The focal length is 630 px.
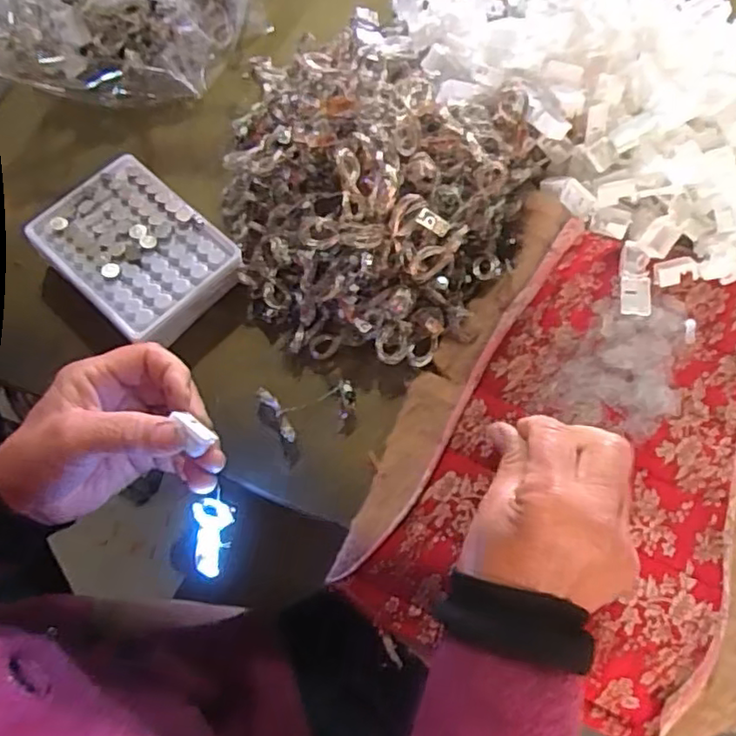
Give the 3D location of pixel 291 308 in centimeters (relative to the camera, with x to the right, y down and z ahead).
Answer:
(-5.4, -4.2, 44.2)

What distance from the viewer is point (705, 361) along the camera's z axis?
1.386 feet

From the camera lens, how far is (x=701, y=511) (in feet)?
1.263

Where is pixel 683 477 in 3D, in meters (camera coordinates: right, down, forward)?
(0.198, 0.069, 0.394)

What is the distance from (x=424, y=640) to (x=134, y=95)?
1.515 ft

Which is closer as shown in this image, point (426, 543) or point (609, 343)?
point (426, 543)

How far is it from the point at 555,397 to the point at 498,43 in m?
0.272

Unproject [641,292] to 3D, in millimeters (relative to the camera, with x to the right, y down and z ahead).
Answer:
(189, -52, 434)

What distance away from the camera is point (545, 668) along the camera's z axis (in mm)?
301

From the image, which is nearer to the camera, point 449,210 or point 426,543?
point 426,543

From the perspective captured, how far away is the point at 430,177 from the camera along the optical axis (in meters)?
0.422

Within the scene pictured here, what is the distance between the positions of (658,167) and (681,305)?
9.6cm

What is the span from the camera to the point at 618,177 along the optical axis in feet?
1.458

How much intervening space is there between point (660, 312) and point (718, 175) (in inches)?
3.79

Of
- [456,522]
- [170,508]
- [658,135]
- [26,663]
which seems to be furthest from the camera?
[170,508]

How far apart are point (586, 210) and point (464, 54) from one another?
151 mm

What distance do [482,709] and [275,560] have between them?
85.4 centimetres

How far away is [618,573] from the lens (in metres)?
0.322

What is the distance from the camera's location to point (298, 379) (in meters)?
0.439

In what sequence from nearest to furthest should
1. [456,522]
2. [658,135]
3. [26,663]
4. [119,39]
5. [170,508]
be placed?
[26,663]
[456,522]
[658,135]
[119,39]
[170,508]

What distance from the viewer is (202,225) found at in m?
0.441

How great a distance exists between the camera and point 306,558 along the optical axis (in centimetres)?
107.0
